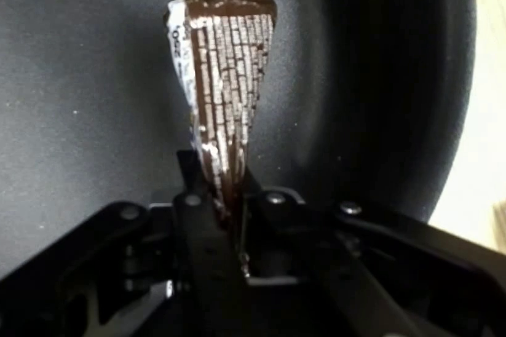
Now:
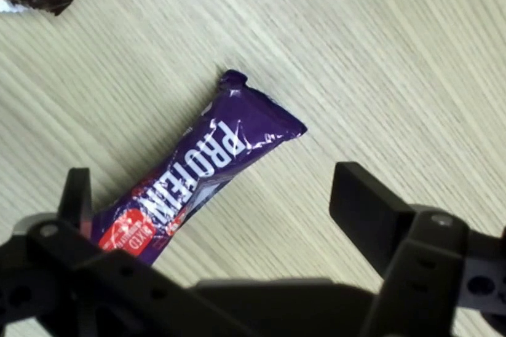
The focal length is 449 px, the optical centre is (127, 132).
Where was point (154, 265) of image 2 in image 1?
out of view
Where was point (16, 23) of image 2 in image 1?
out of view
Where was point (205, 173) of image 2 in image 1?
out of view
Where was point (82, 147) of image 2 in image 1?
out of view
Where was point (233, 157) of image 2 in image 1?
out of view
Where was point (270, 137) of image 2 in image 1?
out of view
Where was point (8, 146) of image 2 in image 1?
out of view
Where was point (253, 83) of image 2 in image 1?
out of view
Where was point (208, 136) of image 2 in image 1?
out of view
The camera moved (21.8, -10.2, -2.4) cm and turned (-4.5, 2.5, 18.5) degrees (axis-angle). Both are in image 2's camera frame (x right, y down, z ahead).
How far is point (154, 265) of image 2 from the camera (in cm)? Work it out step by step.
In image 1: out of view, so can't triangulate
Depth by eye ~ 25.7 cm
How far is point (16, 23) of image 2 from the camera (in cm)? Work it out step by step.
In image 1: out of view, so can't triangulate
Depth by eye ~ 21.6 cm
